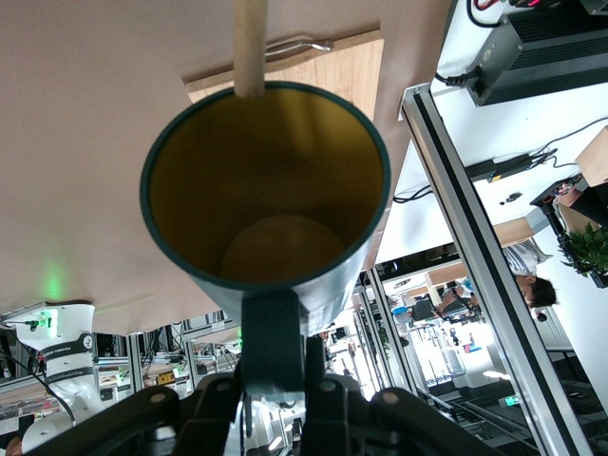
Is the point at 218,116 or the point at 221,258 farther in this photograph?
the point at 221,258

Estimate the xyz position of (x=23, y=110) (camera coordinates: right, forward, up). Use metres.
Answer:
(-0.316, 0.407, 0.135)

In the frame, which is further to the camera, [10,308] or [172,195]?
[10,308]

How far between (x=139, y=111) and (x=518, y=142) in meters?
0.809

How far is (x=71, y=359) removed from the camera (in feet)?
3.323

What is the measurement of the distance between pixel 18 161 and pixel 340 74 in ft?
1.422

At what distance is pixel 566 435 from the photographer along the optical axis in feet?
1.287

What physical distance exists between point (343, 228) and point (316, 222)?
20 mm

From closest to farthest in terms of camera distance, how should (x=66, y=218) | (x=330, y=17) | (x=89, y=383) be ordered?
1. (x=330, y=17)
2. (x=66, y=218)
3. (x=89, y=383)

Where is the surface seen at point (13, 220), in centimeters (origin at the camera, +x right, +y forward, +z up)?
(-48.2, 60.0, 1.8)

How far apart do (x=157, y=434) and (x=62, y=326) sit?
3.739 ft

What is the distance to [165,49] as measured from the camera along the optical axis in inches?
15.09

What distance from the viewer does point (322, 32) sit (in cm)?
41.6

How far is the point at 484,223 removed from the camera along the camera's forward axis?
0.480 metres

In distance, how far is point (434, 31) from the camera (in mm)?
459

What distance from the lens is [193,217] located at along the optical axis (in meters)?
0.159

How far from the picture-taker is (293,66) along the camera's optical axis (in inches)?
16.92
